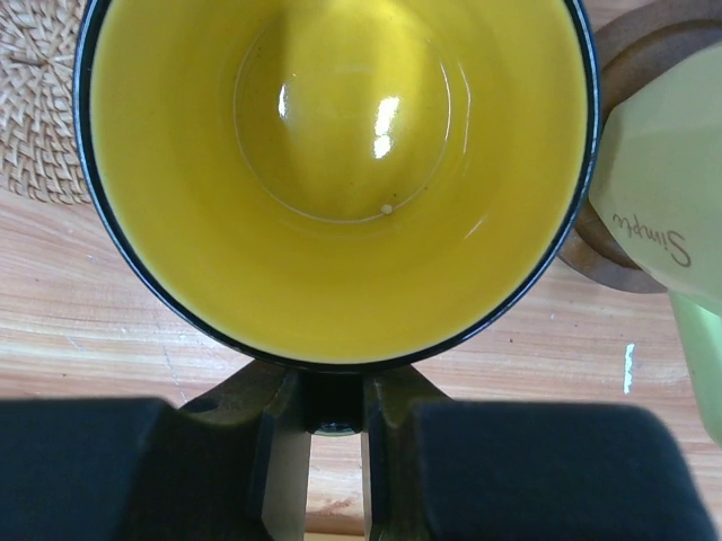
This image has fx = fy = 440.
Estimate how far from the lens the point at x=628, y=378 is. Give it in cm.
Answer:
Close to 20 centimetres.
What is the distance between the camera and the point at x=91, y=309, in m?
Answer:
I'd estimate 0.18 metres.
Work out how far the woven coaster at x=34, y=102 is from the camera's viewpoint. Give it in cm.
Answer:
Around 15 centimetres.
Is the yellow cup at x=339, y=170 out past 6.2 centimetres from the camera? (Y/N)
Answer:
Y
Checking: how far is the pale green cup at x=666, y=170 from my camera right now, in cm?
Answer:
About 11 centimetres.
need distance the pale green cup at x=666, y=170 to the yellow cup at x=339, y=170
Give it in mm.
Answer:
Approximately 93 millimetres.
